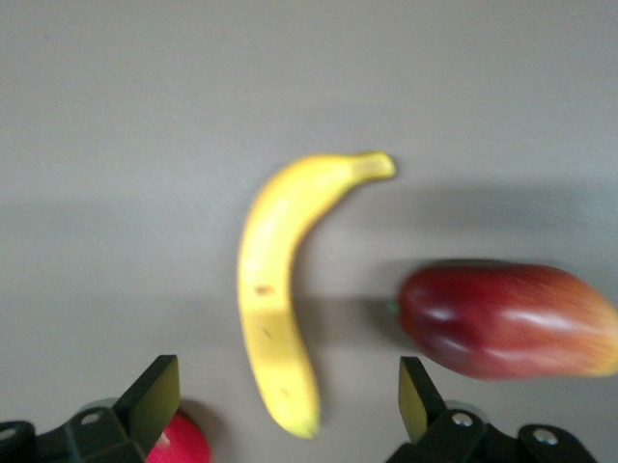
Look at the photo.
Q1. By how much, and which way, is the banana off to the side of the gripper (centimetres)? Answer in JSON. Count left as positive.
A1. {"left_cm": -0.7}

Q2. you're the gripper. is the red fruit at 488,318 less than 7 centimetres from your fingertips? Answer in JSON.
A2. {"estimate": false}

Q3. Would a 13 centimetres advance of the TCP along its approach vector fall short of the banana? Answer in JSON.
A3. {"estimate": false}

